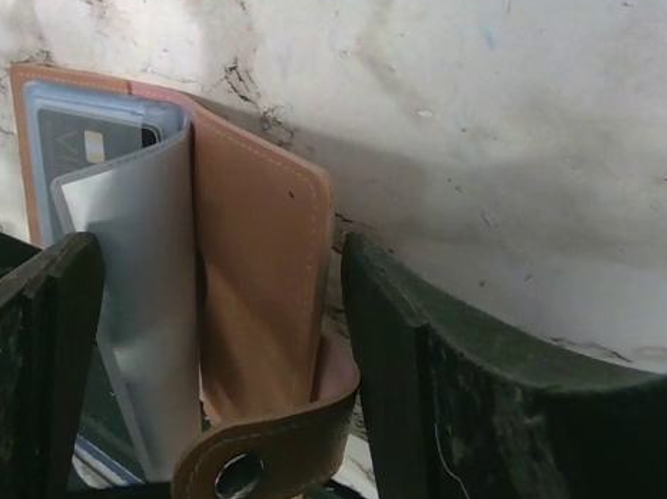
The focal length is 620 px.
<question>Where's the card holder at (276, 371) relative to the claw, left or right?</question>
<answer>right</answer>
